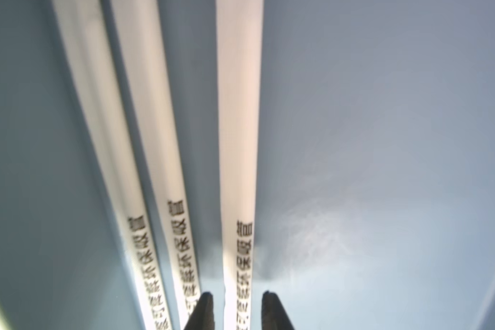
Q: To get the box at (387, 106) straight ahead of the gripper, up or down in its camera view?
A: up
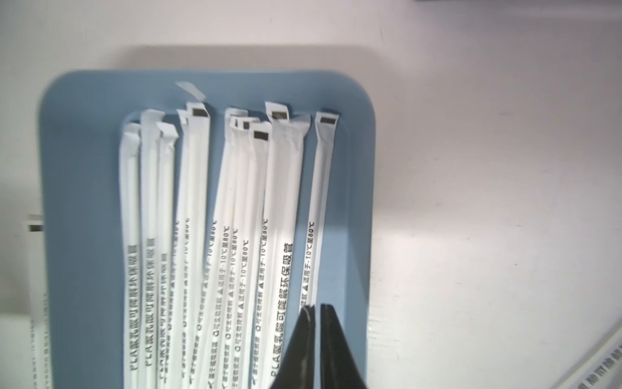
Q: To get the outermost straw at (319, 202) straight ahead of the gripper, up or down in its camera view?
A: up
